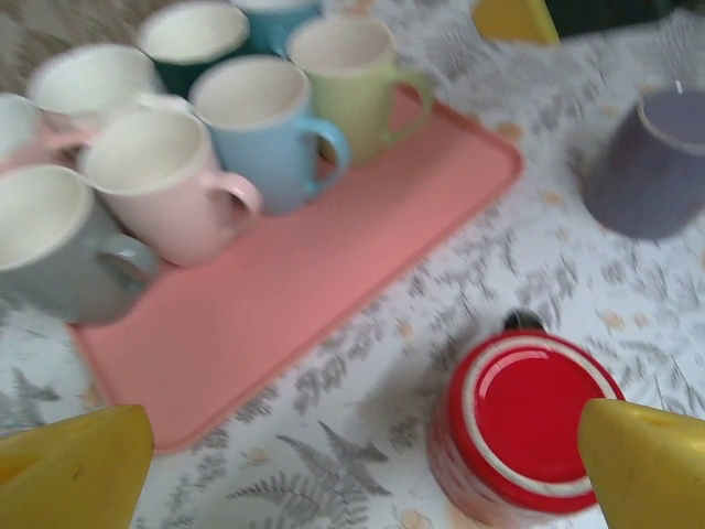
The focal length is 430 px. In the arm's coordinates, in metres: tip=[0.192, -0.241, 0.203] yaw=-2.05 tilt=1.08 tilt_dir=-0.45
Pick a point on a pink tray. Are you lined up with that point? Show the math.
Pink tray: at (216, 327)
Spot straight below the gripper: (383, 514)
Error right in the image ≈ -0.117 m
Error up in the image ≈ 0.121 m
Image right, in the arm's axes = (cos(yaw), sin(yaw)) = (cos(-2.05), sin(-2.05)) = (-0.461, -0.887)
Image up, in the arm's axes = (-sin(yaw), cos(yaw)) = (0.887, -0.461)
Move = error right * image right + error up * image up = -0.117 * (-0.461, -0.887) + 0.121 * (0.887, -0.461) = (0.161, 0.048) m
Target = tip + move = (0.192, -0.241) + (0.161, 0.048) = (0.353, -0.193) m
Length of the move = sqrt(0.161^2 + 0.048^2) = 0.168 m
Lined up (within 0.02 m)? 0.168 >= 0.02, so no
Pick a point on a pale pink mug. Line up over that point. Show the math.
Pale pink mug: at (150, 164)
Spot straight below the gripper: (383, 514)
Error right in the image ≈ -0.155 m
Error up in the image ≈ 0.210 m
Image right, in the arm's axes = (cos(yaw), sin(yaw)) = (cos(-2.05), sin(-2.05)) = (-0.461, -0.887)
Image up, in the arm's axes = (-sin(yaw), cos(yaw)) = (0.887, -0.461)
Move = error right * image right + error up * image up = -0.155 * (-0.461, -0.887) + 0.210 * (0.887, -0.461) = (0.258, 0.041) m
Target = tip + move = (0.192, -0.241) + (0.258, 0.041) = (0.450, -0.200) m
Length of the move = sqrt(0.258^2 + 0.041^2) = 0.261 m
Lined up before the move (within 0.02 m)? 0.261 >= 0.02, so no
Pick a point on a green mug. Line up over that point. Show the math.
Green mug: at (346, 54)
Spot straight below the gripper: (383, 514)
Error right in the image ≈ -0.014 m
Error up in the image ≈ 0.325 m
Image right, in the arm's axes = (cos(yaw), sin(yaw)) = (cos(-2.05), sin(-2.05)) = (-0.461, -0.887)
Image up, in the arm's axes = (-sin(yaw), cos(yaw)) = (0.887, -0.461)
Move = error right * image right + error up * image up = -0.014 * (-0.461, -0.887) + 0.325 * (0.887, -0.461) = (0.295, -0.137) m
Target = tip + move = (0.192, -0.241) + (0.295, -0.137) = (0.487, -0.378) m
Length of the move = sqrt(0.295^2 + (-0.137)^2) = 0.325 m
Lined up before the move (within 0.02 m)? 0.325 >= 0.02, so no
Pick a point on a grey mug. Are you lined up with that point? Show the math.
Grey mug: at (69, 263)
Spot straight below the gripper: (383, 514)
Error right in the image ≈ -0.176 m
Error up in the image ≈ 0.120 m
Image right, in the arm's axes = (cos(yaw), sin(yaw)) = (cos(-2.05), sin(-2.05)) = (-0.461, -0.887)
Image up, in the arm's axes = (-sin(yaw), cos(yaw)) = (0.887, -0.461)
Move = error right * image right + error up * image up = -0.176 * (-0.461, -0.887) + 0.120 * (0.887, -0.461) = (0.188, 0.101) m
Target = tip + move = (0.192, -0.241) + (0.188, 0.101) = (0.380, -0.140) m
Length of the move = sqrt(0.188^2 + 0.101^2) = 0.213 m
Lined up (within 0.02 m)? 0.213 >= 0.02, so no
